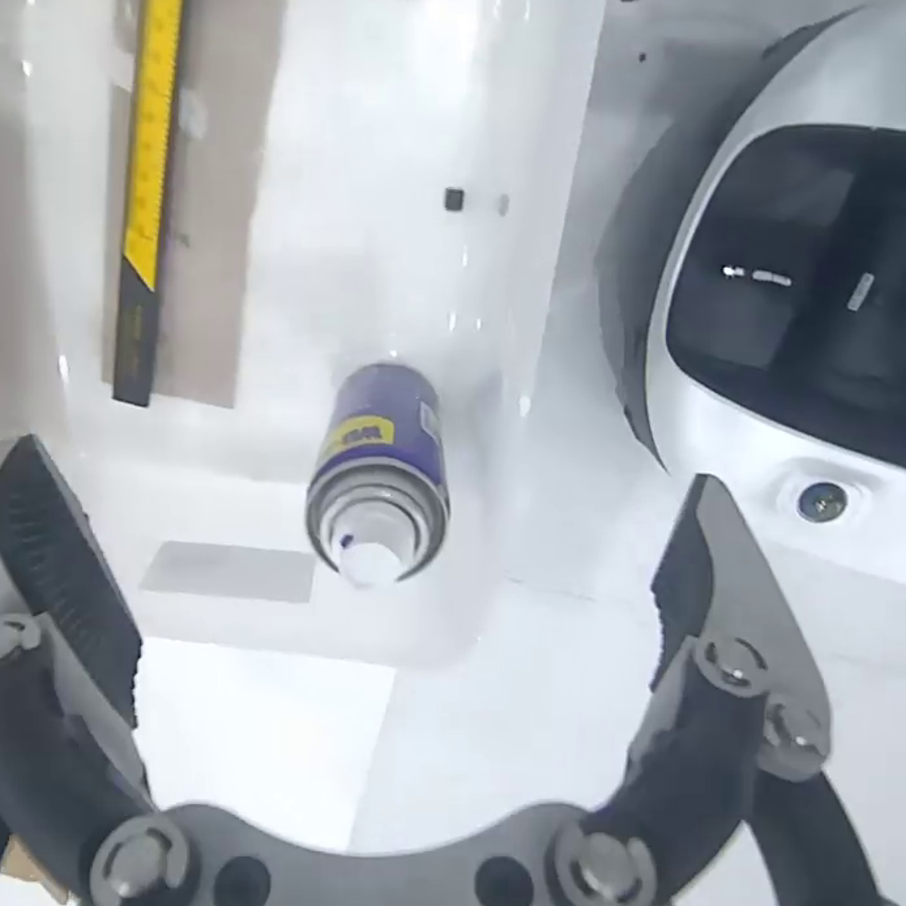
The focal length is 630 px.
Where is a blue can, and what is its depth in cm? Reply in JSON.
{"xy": [376, 511], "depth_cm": 18.0}
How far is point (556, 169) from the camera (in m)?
0.149
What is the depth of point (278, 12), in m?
0.215
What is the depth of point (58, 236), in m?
0.252
